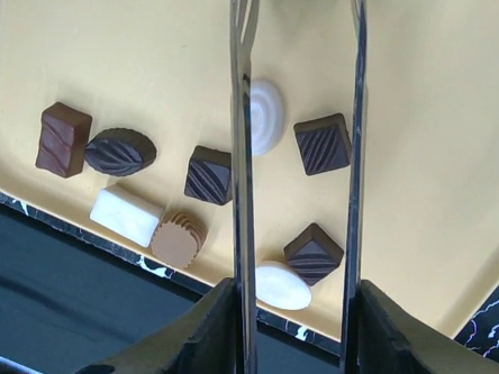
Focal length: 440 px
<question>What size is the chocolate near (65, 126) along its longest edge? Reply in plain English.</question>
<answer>It measures roughly 36 millimeters.</answer>
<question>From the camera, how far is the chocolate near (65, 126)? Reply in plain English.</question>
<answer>Roughly 227 millimeters from the viewpoint.</answer>
